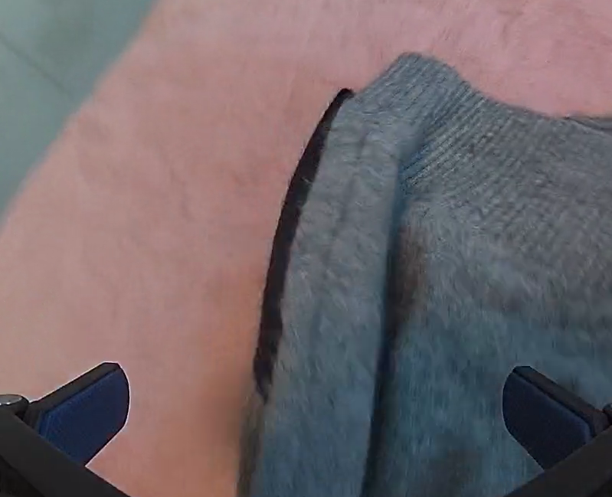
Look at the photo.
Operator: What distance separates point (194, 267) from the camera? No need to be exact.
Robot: ~0.30 metres
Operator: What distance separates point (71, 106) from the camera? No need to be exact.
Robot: ~0.72 metres
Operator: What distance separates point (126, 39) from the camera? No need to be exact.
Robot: ~0.74 metres
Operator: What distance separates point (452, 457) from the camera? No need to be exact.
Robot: ~0.16 metres
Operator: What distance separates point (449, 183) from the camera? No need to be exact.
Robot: ~0.20 metres
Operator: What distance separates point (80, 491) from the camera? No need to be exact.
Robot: ~0.06 metres
